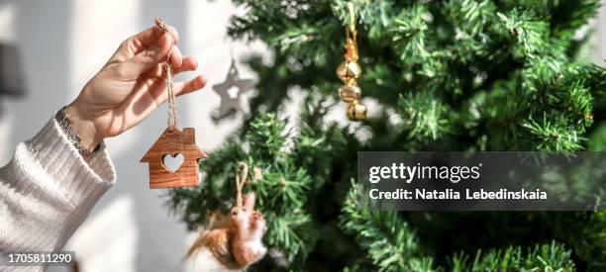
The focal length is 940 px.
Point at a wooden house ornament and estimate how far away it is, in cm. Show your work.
Location: (170, 151)
Edge pixels: (162, 187), (187, 128)
Size in pixels = √((187 − 162)² + (187 − 128)²) = 64 px
True size ≈ 6.1 cm
Distance from the camera = focal length × true size / size in pixels = 940 × 6.1 / 64 = 89.6 cm
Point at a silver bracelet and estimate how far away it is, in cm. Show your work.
Location: (72, 134)
Edge pixels: (56, 112), (90, 156)
Size in pixels = √((90 − 56)² + (156 − 112)²) = 56 px
True size ≈ 5.6 cm
Distance from the camera = focal length × true size / size in pixels = 940 × 5.6 / 56 = 94.0 cm
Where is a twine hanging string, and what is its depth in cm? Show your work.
Location: (168, 81)
Edge pixels: (160, 18), (174, 129)
Size in pixels = √((174 − 160)² + (129 − 18)²) = 112 px
True size ≈ 10.7 cm
Distance from the camera = focal length × true size / size in pixels = 940 × 10.7 / 112 = 89.8 cm
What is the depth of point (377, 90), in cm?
107.0
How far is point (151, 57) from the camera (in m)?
0.89
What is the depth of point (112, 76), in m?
0.91
